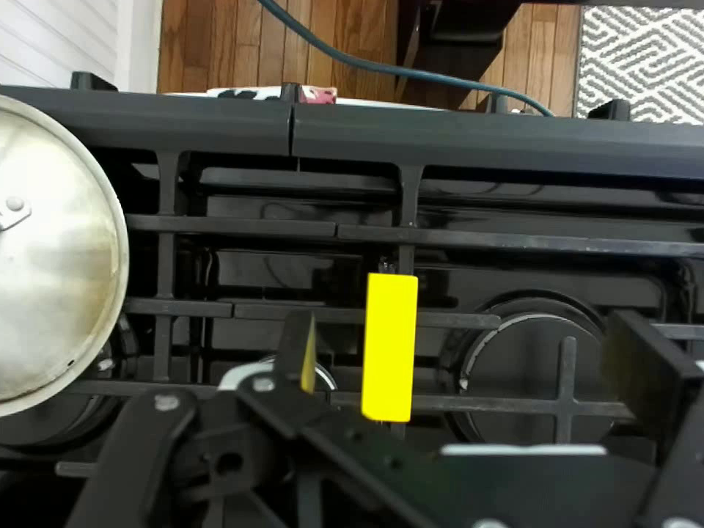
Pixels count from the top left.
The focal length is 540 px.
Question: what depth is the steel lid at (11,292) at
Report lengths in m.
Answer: 0.315 m from the camera.

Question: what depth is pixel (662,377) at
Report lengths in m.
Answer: 0.129 m from the camera.

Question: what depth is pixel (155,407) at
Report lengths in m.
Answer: 0.105 m from the camera.

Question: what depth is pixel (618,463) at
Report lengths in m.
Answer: 0.093 m from the camera.

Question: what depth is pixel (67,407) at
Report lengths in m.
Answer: 0.346 m from the camera.

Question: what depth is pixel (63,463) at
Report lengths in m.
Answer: 0.332 m from the camera.

